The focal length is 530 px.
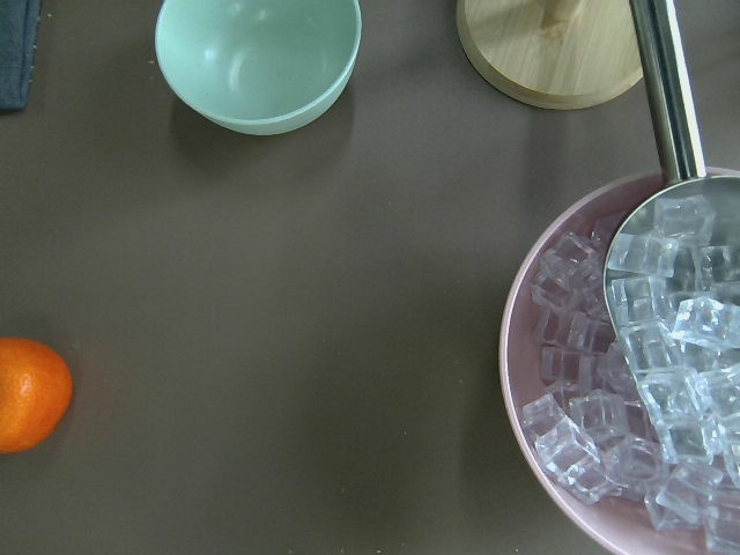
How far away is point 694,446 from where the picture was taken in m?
0.26

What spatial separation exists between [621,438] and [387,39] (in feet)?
1.04

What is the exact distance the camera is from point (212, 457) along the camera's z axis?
35.4 centimetres

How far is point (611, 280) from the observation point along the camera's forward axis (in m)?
0.27

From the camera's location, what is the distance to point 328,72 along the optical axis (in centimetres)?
38.2

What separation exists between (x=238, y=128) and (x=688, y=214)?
0.27 metres

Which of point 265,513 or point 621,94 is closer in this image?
point 265,513

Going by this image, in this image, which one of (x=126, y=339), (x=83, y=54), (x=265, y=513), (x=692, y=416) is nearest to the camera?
(x=692, y=416)

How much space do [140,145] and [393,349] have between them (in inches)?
9.49

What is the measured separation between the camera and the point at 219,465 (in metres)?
0.35

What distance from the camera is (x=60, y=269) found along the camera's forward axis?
0.38 meters

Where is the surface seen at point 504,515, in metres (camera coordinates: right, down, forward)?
(0.084, 0.152, 0.338)

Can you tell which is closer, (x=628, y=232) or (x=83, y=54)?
(x=628, y=232)

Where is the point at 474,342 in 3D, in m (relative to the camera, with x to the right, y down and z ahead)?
(0.069, 0.045, 0.360)

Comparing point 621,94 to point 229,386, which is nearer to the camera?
point 229,386

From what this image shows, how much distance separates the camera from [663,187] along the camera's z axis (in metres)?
0.26

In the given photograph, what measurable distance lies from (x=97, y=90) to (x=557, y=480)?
415 mm

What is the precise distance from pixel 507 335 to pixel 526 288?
0.05 m

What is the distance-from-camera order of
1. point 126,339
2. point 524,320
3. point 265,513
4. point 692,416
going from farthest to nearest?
point 126,339
point 265,513
point 524,320
point 692,416

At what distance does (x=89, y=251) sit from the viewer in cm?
38.5

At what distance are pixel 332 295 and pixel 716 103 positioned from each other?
0.31 meters

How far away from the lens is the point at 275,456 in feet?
1.16

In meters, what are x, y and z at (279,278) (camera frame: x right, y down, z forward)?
(-0.065, 0.002, 0.374)
